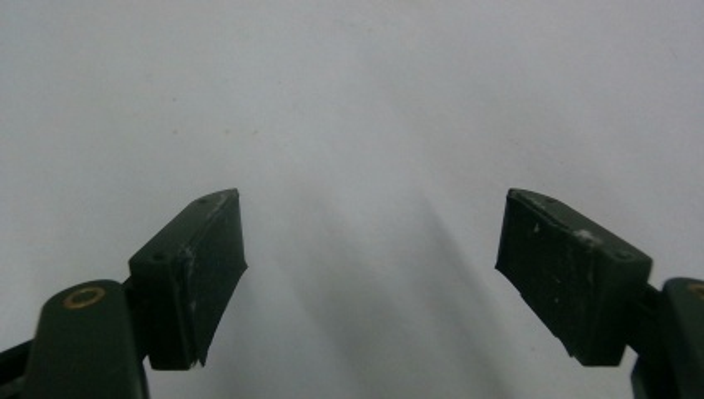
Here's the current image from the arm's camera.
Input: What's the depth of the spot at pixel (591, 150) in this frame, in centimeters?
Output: I'd say 14.2 cm.
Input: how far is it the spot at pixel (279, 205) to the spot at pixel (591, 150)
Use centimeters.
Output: Approximately 12.4 cm.
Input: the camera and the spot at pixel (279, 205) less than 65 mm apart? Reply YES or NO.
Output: NO
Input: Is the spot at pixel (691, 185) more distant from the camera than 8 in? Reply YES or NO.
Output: NO
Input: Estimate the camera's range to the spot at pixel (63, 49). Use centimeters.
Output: That's 14.3 cm.
